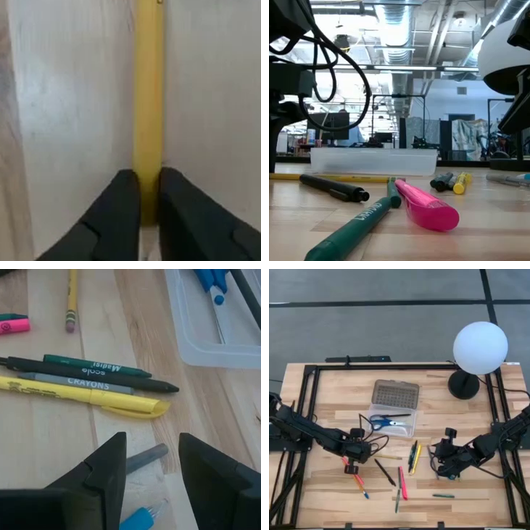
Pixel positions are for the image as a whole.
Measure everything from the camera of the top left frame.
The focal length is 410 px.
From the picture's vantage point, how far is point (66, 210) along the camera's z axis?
0.312 ft

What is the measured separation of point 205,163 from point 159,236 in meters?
0.02

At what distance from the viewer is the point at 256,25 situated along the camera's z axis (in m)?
0.09

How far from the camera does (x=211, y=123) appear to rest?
0.09 metres

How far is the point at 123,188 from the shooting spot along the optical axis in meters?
0.09

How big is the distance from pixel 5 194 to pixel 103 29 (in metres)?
0.04

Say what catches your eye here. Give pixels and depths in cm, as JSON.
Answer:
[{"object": "yellow pencil", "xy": [147, 42], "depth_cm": 8.8}]

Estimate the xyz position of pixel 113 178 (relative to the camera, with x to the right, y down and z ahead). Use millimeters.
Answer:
(-4, 11, 96)

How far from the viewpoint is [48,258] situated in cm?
6.2

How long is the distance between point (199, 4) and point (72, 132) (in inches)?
1.56

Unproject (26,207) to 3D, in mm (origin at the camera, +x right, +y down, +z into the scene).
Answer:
(-24, 18, 95)

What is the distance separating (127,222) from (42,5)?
5.0cm

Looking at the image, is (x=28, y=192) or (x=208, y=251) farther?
(x=28, y=192)

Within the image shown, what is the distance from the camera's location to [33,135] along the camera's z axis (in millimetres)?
93

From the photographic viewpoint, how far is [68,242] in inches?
2.65

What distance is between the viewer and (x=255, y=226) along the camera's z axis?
0.09 m
